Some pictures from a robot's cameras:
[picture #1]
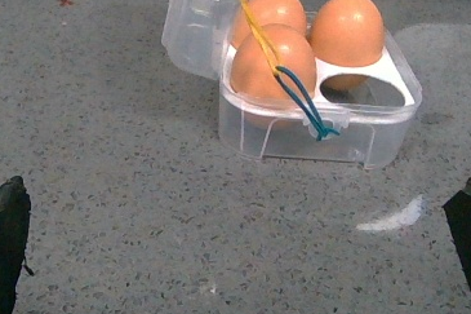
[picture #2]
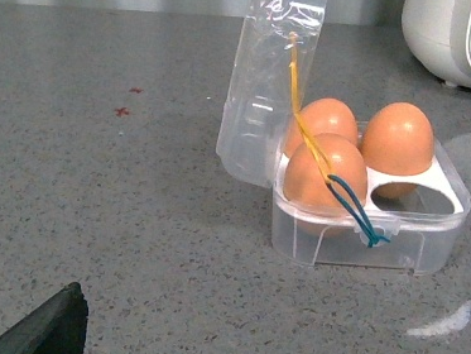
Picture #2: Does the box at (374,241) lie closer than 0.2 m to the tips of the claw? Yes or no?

yes

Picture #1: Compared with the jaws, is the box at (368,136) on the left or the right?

right

